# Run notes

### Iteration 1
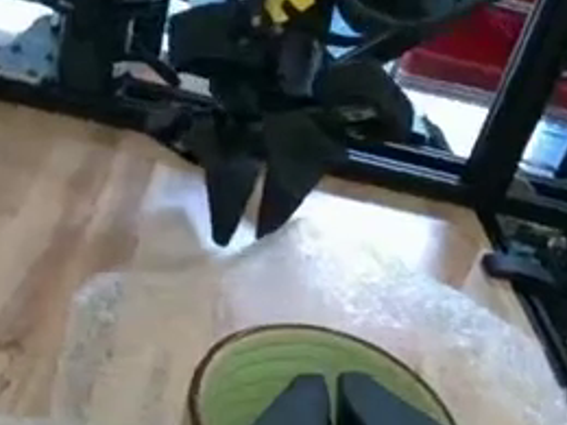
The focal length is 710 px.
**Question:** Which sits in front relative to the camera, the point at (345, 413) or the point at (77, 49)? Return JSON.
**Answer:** {"value": "point at (345, 413)"}

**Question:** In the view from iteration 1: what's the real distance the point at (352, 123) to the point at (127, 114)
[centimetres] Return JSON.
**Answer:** {"value_cm": 25.2}

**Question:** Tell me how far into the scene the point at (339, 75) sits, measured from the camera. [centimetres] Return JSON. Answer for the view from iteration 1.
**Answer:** {"value_cm": 42.5}


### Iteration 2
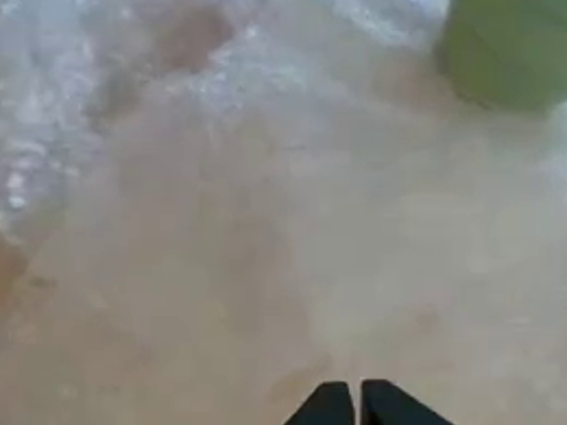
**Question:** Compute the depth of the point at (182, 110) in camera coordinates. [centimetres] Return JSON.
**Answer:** {"value_cm": 24.9}

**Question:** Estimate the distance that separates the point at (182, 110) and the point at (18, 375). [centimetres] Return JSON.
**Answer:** {"value_cm": 11.4}


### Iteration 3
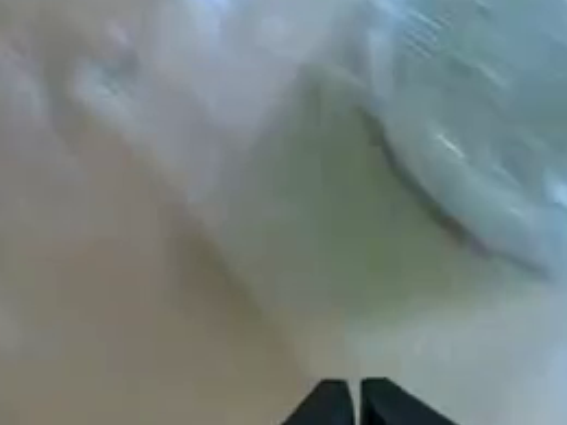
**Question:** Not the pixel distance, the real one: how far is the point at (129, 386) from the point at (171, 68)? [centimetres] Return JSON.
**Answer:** {"value_cm": 11.7}

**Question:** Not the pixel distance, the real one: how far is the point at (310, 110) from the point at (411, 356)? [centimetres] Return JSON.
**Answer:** {"value_cm": 10.4}

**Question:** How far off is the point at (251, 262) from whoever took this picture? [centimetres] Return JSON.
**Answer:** {"value_cm": 24.8}


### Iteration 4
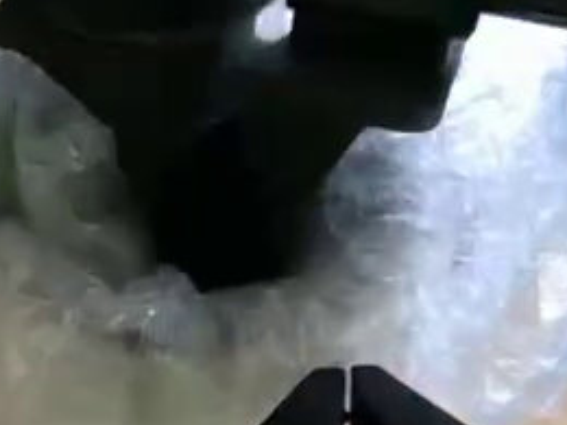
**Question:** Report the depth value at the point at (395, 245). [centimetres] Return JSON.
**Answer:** {"value_cm": 14.8}

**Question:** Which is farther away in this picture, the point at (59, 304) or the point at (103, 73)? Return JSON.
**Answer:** {"value": "point at (59, 304)"}


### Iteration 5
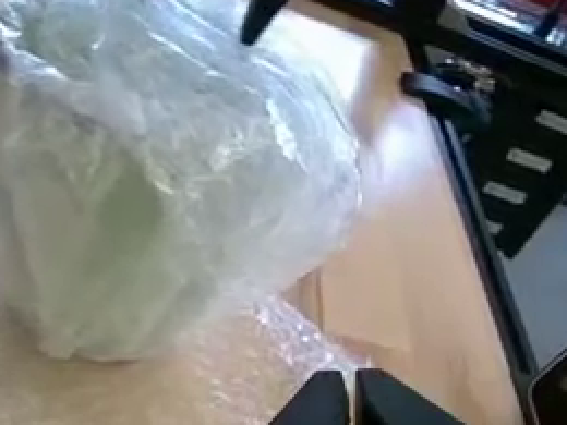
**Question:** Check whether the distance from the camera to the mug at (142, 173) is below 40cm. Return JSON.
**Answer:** {"value": true}


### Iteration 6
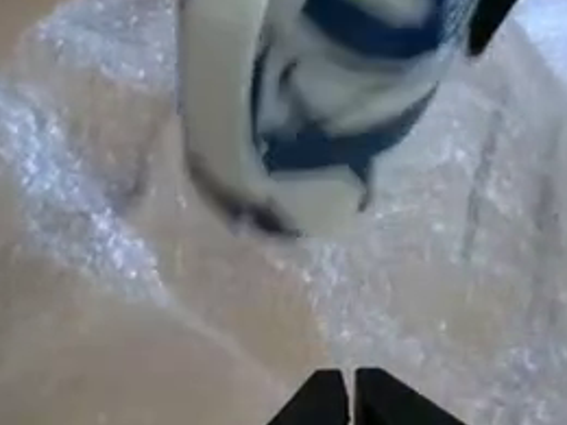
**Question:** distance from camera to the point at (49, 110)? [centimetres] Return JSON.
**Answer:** {"value_cm": 31.8}

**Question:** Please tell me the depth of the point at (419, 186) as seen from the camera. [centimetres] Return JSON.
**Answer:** {"value_cm": 33.1}

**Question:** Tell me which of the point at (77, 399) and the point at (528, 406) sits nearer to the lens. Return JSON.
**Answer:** {"value": "point at (77, 399)"}

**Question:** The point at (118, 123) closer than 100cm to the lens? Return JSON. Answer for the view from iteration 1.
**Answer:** {"value": true}

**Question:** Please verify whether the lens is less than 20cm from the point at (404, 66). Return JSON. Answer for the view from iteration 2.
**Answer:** {"value": false}

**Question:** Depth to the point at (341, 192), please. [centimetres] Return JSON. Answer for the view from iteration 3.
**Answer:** {"value_cm": 27.7}

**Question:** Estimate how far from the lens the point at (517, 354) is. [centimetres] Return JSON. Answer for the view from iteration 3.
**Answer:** {"value_cm": 28.4}

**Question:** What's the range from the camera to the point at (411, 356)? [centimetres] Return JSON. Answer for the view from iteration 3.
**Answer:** {"value_cm": 26.2}

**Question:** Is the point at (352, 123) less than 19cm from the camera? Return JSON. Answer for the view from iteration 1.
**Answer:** {"value": false}

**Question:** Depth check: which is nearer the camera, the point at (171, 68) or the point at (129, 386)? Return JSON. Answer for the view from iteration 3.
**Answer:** {"value": "point at (129, 386)"}

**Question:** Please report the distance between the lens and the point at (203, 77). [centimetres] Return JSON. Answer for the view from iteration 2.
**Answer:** {"value_cm": 26.3}

